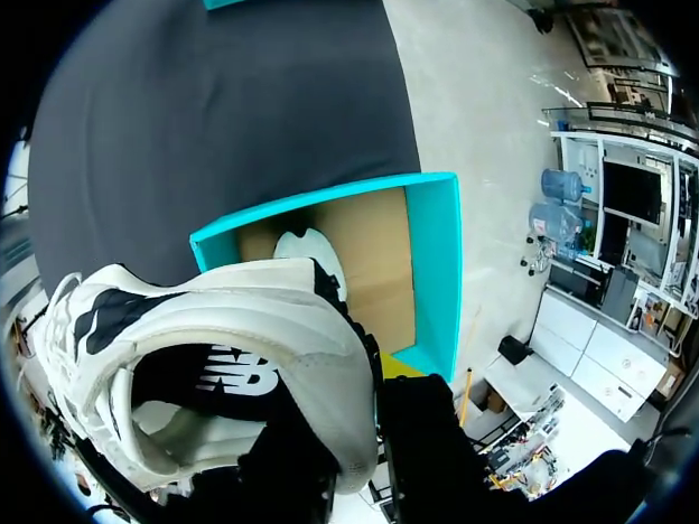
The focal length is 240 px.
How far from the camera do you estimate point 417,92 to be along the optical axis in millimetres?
1021

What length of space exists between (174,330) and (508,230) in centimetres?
193.7

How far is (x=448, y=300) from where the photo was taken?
13.04 inches

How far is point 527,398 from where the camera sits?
1577 millimetres

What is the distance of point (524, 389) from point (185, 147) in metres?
2.919

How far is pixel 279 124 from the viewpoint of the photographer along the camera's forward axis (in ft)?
0.964

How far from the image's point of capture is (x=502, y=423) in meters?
1.953

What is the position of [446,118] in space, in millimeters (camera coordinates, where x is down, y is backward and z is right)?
(-851, -1109, 552)

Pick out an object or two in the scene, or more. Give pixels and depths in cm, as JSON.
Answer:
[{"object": "shoe", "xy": [215, 328], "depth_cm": 7.0}, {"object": "open shoebox", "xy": [438, 272], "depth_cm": 34.1}]

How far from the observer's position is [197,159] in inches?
10.81

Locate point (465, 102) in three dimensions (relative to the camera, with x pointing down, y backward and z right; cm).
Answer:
(-101.4, -109.6, 70.7)

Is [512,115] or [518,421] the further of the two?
[518,421]

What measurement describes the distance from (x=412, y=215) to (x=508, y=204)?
153.6cm

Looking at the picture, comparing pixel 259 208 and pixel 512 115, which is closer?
pixel 259 208

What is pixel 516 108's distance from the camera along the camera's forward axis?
1.188 metres

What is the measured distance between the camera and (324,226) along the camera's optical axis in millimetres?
359

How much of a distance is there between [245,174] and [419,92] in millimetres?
1213

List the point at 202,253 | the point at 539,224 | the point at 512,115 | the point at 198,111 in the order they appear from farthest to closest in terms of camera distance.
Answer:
1. the point at 539,224
2. the point at 512,115
3. the point at 198,111
4. the point at 202,253
